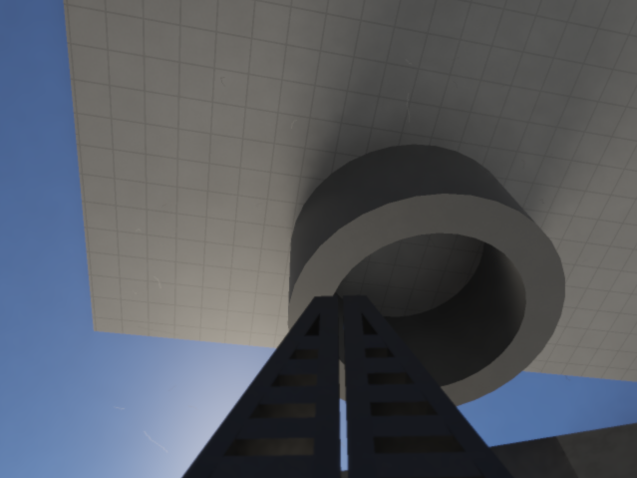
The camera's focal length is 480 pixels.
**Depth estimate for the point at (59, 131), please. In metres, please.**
0.190 m

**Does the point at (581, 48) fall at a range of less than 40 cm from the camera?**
yep

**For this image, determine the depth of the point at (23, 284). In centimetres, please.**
22.6 cm

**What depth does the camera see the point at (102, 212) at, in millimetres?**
206 mm

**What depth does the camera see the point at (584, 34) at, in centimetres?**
17.6 cm

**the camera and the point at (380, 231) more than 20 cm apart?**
nope

